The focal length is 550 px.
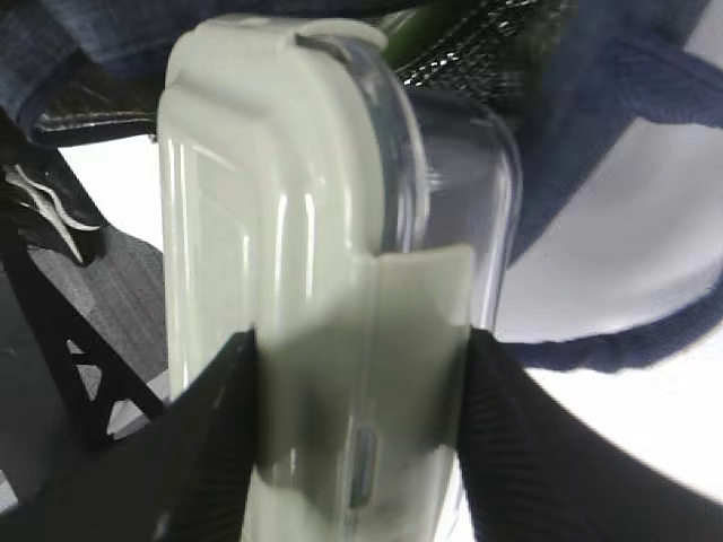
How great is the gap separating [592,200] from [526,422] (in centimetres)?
18.1

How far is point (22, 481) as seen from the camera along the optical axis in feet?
1.547

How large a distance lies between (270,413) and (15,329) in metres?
0.375

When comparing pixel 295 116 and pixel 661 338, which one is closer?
pixel 295 116

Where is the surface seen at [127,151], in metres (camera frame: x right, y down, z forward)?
(-0.155, -0.065, 0.365)

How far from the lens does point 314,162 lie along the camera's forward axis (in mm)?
95

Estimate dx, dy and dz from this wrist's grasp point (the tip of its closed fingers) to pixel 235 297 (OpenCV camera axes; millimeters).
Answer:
(-28, -15, 4)

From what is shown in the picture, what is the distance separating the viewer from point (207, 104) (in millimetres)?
123

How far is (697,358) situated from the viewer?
0.234 meters

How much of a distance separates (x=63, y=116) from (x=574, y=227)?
0.661ft

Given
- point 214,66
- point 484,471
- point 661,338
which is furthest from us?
point 661,338

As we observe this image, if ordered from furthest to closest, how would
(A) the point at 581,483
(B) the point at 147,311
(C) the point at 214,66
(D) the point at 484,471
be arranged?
(B) the point at 147,311 > (C) the point at 214,66 > (D) the point at 484,471 > (A) the point at 581,483

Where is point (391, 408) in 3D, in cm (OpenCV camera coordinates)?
(0.5, 2.9, 10.2)

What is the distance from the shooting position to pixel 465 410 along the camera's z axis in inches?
4.10

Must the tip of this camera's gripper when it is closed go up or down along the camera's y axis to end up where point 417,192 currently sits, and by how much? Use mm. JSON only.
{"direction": "up", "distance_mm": 35}

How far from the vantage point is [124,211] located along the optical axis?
1.226 feet

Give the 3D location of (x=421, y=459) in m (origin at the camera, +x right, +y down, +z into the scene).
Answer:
(0.012, 0.042, 0.111)

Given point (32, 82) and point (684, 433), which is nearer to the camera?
point (32, 82)

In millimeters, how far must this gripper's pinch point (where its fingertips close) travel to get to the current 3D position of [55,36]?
127

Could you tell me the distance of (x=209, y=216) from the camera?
131 mm

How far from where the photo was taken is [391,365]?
0.325 feet

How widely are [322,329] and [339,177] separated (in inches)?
1.05

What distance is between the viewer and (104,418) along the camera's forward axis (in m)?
0.458

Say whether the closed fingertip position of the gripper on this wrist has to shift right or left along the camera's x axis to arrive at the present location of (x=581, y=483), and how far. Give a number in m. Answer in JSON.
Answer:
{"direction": "right", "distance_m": 0.027}

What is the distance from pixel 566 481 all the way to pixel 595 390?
20.7 centimetres

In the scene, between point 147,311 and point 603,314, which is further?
point 147,311

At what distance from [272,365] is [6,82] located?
4.94 inches
